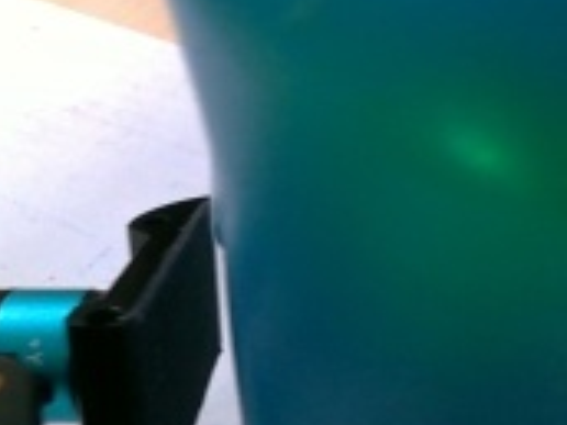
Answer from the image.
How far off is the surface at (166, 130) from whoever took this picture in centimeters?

about 29.5cm

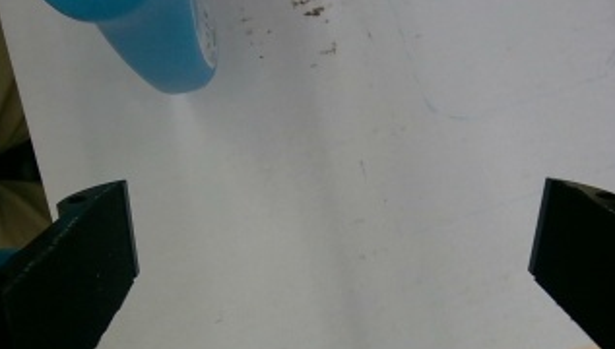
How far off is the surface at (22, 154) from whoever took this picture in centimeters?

about 52.4cm

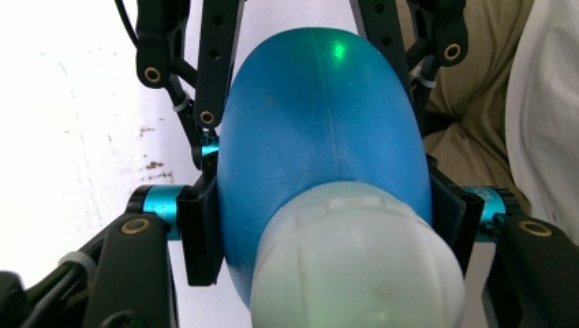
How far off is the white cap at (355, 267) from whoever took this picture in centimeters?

about 5.2cm

